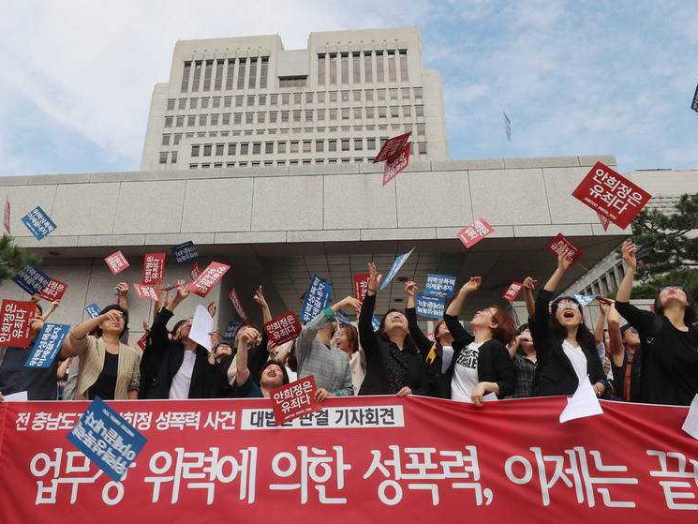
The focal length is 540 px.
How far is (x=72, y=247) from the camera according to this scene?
412 inches

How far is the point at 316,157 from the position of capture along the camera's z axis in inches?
2516

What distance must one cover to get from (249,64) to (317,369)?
234 ft

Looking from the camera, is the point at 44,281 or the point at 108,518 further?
the point at 44,281

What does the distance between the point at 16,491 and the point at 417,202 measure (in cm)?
830

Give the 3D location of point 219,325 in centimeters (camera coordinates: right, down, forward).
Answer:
(-251, 123, 1057)

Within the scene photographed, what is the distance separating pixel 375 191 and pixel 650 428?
7.80 meters

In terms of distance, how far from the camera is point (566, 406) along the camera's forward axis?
340 centimetres

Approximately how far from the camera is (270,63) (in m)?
68.8

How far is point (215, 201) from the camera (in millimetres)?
10716

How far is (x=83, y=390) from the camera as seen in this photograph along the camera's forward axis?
407 centimetres

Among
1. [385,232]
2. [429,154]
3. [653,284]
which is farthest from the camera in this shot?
[429,154]

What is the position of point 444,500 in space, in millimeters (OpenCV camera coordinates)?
(567, 1411, 3221)

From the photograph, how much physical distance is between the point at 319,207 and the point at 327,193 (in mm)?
335

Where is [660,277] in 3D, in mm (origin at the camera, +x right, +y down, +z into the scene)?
(8601, 435, 14918)

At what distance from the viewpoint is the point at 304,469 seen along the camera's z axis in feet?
11.0

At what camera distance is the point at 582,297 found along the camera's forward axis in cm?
783

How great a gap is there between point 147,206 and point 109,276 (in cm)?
164

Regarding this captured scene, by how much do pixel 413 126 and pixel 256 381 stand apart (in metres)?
60.9

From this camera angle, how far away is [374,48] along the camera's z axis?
6860 cm

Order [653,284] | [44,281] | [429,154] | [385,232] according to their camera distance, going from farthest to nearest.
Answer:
[429,154], [653,284], [385,232], [44,281]

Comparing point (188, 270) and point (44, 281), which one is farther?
point (188, 270)

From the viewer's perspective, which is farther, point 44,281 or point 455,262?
point 455,262
